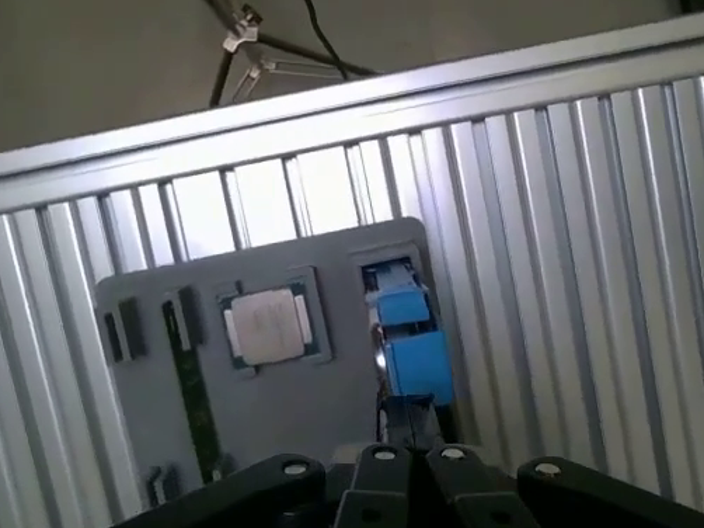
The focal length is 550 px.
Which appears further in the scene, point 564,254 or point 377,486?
point 564,254

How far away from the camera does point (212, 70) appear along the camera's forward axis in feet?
3.631

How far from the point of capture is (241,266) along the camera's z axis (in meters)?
0.337

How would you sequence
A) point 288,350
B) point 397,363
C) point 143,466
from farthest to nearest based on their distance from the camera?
point 143,466 > point 288,350 > point 397,363

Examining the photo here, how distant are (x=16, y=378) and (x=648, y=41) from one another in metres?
0.451

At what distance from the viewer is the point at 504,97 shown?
0.333 meters

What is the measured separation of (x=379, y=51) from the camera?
1.092m

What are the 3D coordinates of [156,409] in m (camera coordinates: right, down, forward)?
(-0.123, 0.091, 0.349)

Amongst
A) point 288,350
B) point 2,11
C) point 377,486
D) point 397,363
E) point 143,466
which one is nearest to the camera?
point 377,486

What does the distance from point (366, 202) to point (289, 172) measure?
0.169 feet

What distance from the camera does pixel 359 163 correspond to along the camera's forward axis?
33.9 centimetres

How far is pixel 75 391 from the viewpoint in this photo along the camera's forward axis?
35.5 centimetres

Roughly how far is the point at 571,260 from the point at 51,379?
341 millimetres

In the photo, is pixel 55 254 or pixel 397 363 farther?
pixel 55 254

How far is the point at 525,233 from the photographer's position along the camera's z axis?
341mm

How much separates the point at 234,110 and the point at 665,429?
1.119 feet

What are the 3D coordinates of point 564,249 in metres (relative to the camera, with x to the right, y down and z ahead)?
(0.135, -0.009, 0.344)

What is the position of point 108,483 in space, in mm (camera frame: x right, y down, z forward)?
(-158, 142, 362)

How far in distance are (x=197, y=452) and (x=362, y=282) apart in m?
0.138

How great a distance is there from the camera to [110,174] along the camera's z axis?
0.340 meters

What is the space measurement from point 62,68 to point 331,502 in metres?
1.255

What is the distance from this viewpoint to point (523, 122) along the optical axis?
1.098 feet

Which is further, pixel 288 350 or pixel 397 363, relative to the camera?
pixel 288 350
